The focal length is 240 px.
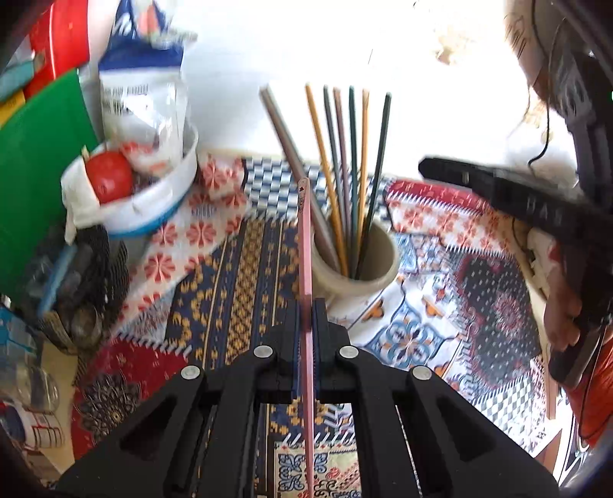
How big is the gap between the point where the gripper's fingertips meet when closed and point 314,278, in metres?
0.066

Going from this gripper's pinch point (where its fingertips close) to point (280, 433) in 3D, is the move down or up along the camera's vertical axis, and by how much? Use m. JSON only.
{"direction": "down", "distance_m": 0.155}

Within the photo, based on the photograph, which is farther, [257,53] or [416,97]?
[416,97]

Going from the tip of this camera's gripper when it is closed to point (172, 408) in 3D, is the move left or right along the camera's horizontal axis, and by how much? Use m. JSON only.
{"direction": "left", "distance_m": 0.041}

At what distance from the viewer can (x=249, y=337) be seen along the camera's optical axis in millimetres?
237

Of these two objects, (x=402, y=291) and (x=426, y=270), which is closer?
(x=402, y=291)

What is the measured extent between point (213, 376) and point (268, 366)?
2.0cm

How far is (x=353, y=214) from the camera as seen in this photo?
22.5 cm

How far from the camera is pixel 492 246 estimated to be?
38.2 cm

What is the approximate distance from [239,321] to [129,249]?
176 millimetres

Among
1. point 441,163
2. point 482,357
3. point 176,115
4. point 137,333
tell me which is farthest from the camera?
point 482,357

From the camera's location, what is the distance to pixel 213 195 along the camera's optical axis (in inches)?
11.75

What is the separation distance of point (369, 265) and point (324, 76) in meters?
0.243

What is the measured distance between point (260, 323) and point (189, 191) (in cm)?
22.2

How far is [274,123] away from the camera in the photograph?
0.160m

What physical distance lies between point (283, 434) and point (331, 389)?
7.45 inches

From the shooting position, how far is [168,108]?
0.176m

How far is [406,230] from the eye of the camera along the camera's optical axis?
0.359m

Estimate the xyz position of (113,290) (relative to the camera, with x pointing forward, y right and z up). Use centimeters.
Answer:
(19.7, -21.9, -5.0)

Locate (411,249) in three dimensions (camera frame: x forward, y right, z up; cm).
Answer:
(33.7, 16.0, -0.5)

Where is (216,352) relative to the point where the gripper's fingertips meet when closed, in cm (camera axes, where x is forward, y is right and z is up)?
(9.0, -9.7, -7.8)

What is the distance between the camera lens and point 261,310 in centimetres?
25.6

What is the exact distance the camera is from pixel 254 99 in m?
0.274

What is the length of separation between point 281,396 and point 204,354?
0.638ft

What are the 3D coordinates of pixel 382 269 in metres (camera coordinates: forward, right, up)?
(0.220, 0.073, -0.022)

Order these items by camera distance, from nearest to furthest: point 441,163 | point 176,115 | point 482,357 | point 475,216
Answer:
point 441,163, point 176,115, point 482,357, point 475,216

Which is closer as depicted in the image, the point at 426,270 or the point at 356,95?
the point at 356,95
